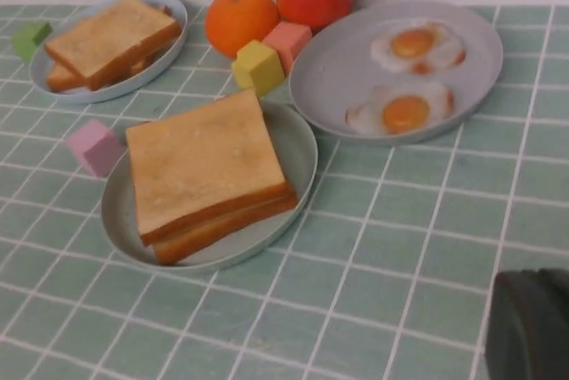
- What does the top toast slice at (207, 171) measure across in m? Tell me briefly.
- The width of the top toast slice at (207, 171) is 0.113 m.
- distance from camera to the top toast slice at (207, 171) in m? Tell me briefly.
- The distance from the camera to the top toast slice at (207, 171) is 0.491 m.
